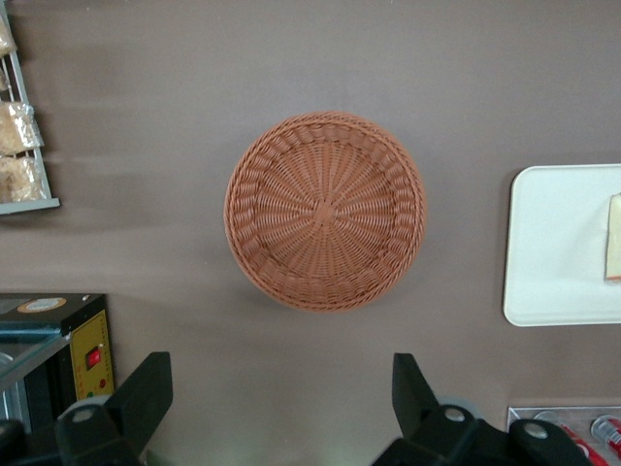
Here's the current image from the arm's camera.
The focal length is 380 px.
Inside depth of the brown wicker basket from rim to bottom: 47 mm
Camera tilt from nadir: 10 degrees
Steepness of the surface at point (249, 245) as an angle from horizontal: 57 degrees
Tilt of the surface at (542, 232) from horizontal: 0 degrees
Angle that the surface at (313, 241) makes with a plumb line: 90 degrees
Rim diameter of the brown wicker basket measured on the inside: 274 mm
